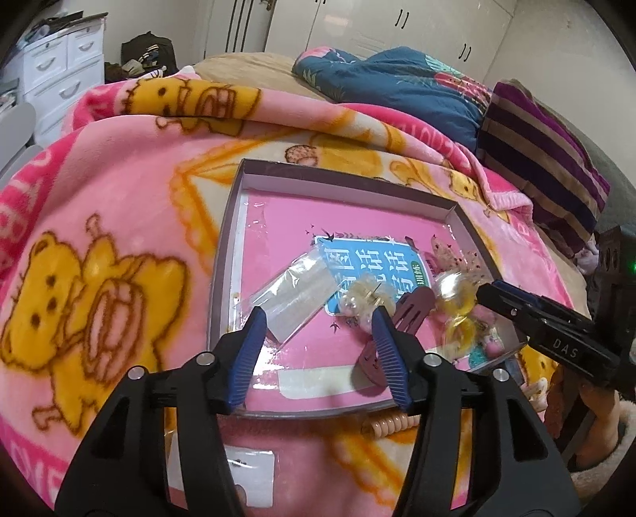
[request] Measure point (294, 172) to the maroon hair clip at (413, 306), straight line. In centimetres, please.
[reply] 18.1 cm
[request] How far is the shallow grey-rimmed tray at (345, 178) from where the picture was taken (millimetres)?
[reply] 271 mm
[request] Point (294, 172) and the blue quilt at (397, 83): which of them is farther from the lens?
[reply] the blue quilt at (397, 83)
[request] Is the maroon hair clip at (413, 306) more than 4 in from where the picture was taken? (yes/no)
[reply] yes
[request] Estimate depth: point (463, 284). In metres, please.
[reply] 0.219 m
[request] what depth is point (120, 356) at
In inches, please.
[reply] 4.7 in
